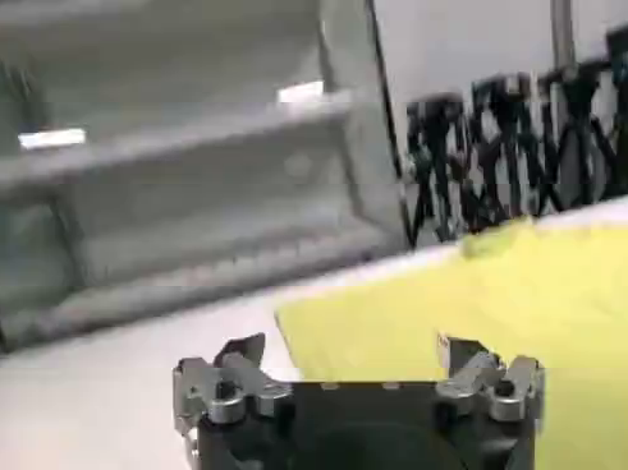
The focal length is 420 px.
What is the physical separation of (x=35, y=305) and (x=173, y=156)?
0.575 m

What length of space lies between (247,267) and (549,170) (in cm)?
115.6

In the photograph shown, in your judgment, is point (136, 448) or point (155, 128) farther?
point (155, 128)

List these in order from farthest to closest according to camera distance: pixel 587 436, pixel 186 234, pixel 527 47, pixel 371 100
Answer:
pixel 527 47 → pixel 186 234 → pixel 371 100 → pixel 587 436

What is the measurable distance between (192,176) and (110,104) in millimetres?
324

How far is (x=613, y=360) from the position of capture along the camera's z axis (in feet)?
1.006

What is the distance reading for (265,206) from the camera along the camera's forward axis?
1432mm

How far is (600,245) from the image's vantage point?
532 millimetres

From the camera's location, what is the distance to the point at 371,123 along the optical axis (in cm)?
108.4

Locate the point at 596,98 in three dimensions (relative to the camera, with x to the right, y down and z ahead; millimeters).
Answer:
(961, -463, 1402)

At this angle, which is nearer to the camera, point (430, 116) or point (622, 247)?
point (622, 247)

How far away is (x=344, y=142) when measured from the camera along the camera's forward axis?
140.6cm

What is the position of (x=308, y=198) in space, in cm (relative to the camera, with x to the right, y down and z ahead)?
(-1.7, -12.4, 145.4)

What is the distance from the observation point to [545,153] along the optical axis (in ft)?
4.964

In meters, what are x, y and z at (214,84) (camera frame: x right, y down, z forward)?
(-0.317, -0.477, 1.354)

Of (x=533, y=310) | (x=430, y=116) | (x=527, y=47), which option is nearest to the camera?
(x=533, y=310)

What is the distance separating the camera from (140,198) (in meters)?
1.362

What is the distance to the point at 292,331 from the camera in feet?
1.596

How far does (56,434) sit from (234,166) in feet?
3.581

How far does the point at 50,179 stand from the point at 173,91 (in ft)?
1.485

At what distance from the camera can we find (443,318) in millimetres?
436

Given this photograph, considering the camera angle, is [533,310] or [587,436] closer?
[587,436]

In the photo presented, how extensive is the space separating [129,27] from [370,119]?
68.8cm
